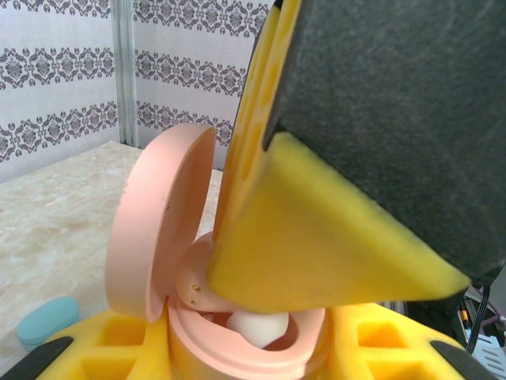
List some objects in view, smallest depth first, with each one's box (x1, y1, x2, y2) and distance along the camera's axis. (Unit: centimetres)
white ball: [226, 311, 289, 348]; 6.4 cm
teal round lid: [17, 297, 79, 344]; 33.4 cm

